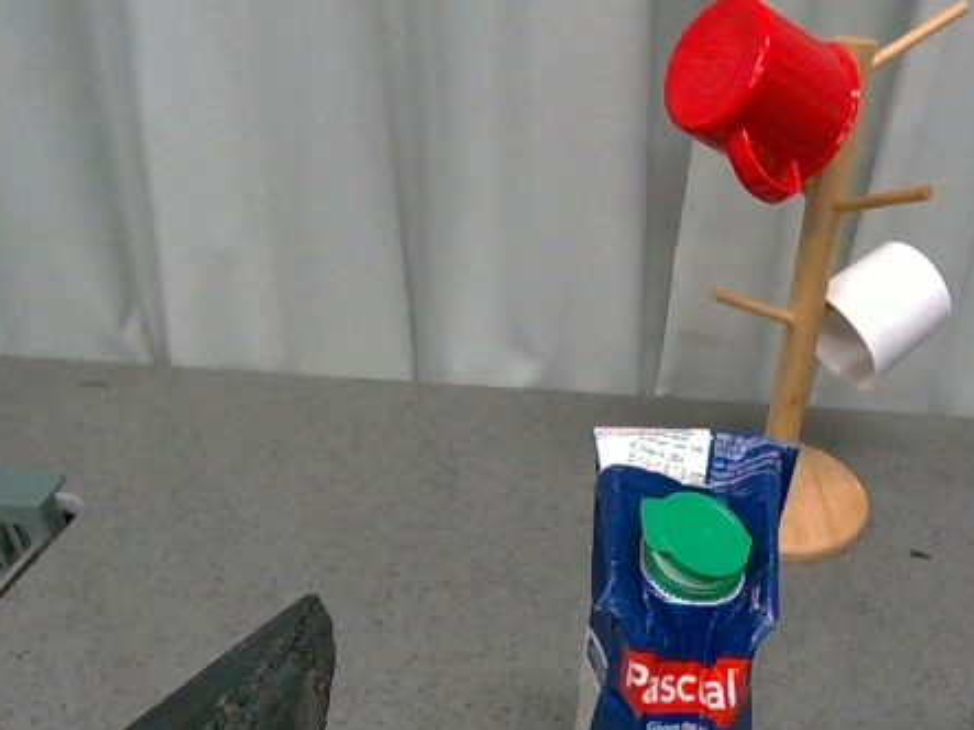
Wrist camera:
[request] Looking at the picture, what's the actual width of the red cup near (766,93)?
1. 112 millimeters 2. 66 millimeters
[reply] 2
